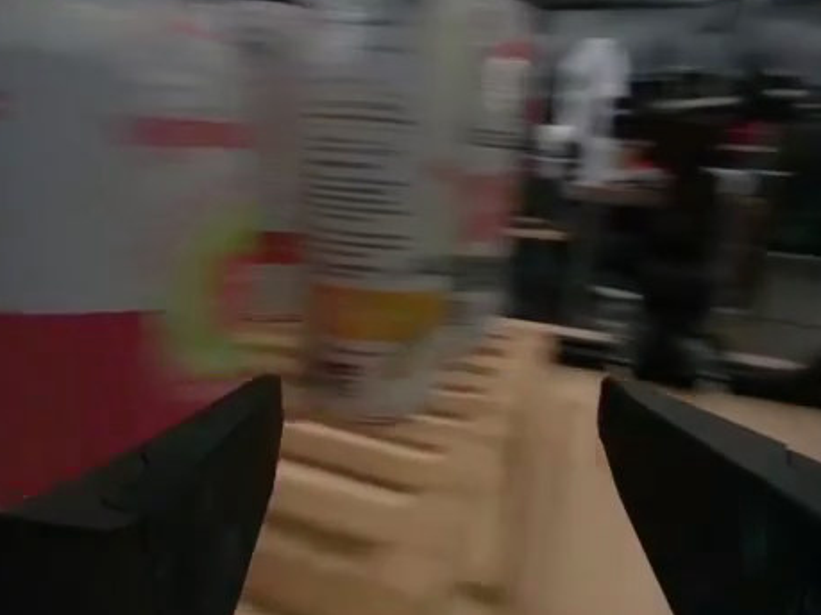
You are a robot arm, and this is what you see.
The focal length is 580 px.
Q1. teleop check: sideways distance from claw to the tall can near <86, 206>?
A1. Roughly 70mm left for the tall can near <86, 206>.

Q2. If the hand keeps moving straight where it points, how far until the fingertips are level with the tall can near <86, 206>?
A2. Looks like 13mm.

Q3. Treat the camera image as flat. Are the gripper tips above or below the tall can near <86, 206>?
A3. The gripper tips appear below the tall can near <86, 206> in the camera image.

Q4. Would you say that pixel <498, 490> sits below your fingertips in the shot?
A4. Yes.

